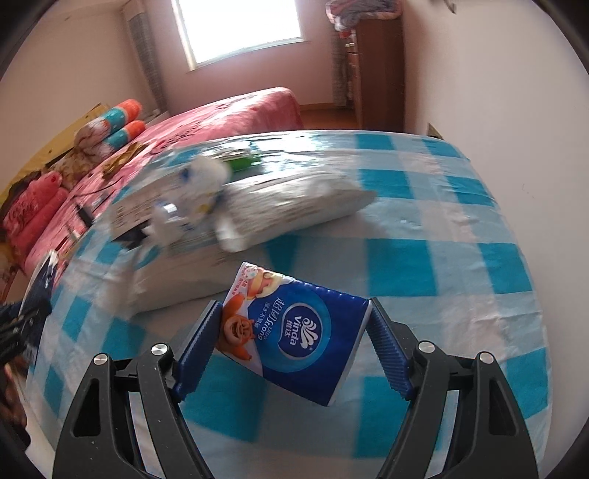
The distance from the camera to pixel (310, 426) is 9.9 cm.
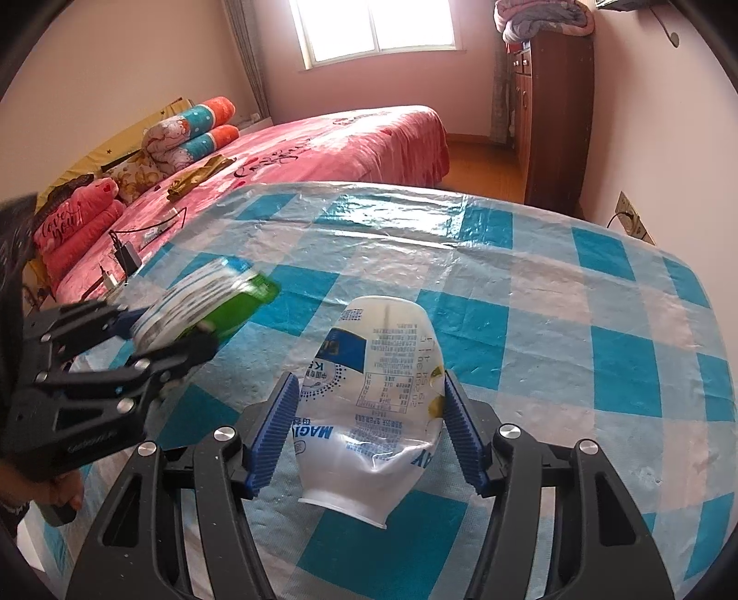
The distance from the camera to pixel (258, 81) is 201.6 cm.
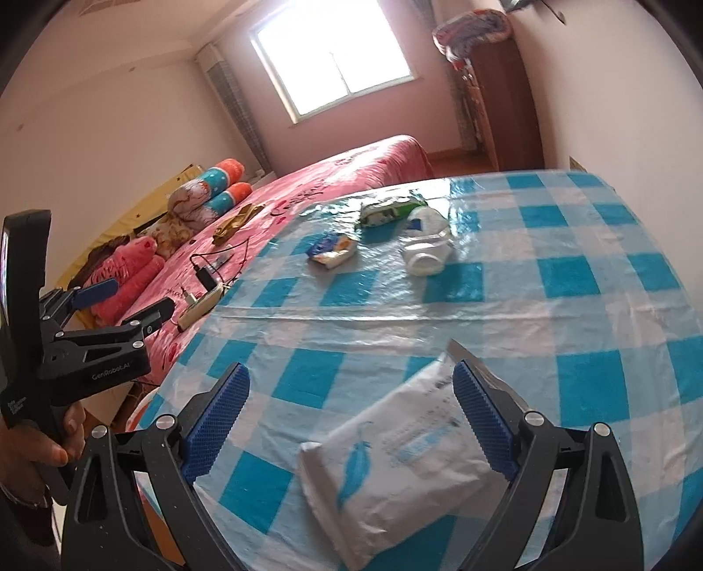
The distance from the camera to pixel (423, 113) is 209.6 cm.
